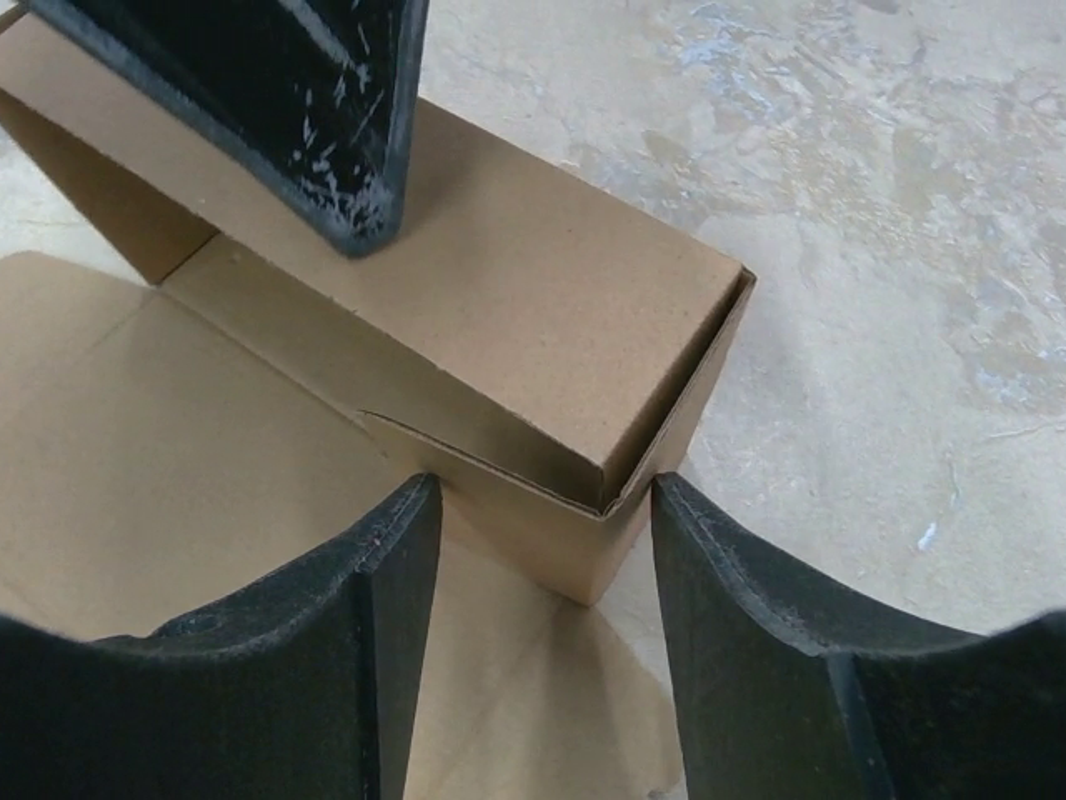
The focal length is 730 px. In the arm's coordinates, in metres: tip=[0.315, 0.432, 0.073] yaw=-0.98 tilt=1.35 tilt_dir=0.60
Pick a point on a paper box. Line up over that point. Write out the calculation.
Paper box: at (515, 342)
Going straight down, the gripper lands at: (543, 485)
Error right in the image ≈ -0.004 m
Error up in the image ≈ 0.015 m
Image right, in the arm's axes = (cos(yaw), sin(yaw)) = (cos(-0.98), sin(-0.98)) = (0.557, -0.830)
Image up, in the arm's axes = (-sin(yaw), cos(yaw)) = (0.830, 0.557)
Move = error right × image right + error up × image up = -0.004 × (0.557, -0.830) + 0.015 × (0.830, 0.557) = (0.010, 0.012) m
Target = tip + move = (0.315, 0.432) + (0.010, 0.012) = (0.325, 0.444) m
Distance to move = √(0.010² + 0.012²) = 0.016 m
Already lined up (within 0.02 m)? 0.016 < 0.02, so yes
